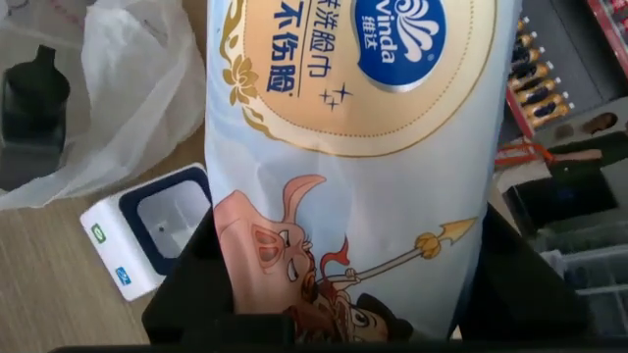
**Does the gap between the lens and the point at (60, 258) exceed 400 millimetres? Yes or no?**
No.

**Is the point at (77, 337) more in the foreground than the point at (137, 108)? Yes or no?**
Yes.

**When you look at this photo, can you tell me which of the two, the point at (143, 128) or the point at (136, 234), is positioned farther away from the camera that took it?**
The point at (143, 128).

